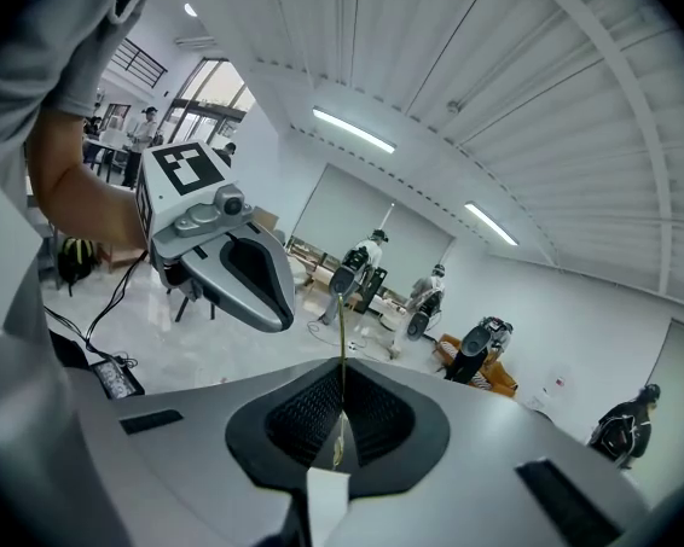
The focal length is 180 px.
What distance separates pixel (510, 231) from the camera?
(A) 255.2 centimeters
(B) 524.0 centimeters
(A) 255.2 centimeters
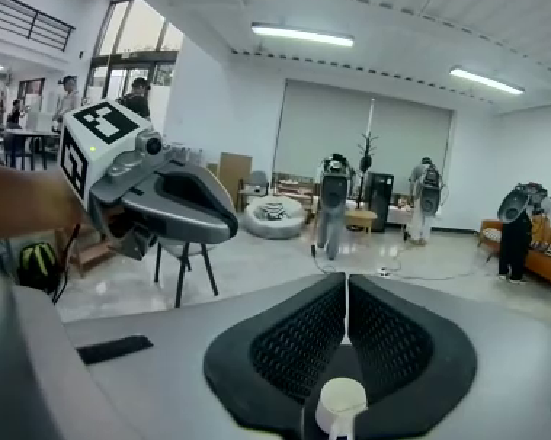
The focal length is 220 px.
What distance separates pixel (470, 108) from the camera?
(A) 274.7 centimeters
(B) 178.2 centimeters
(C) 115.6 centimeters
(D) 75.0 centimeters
(A) 274.7 centimeters
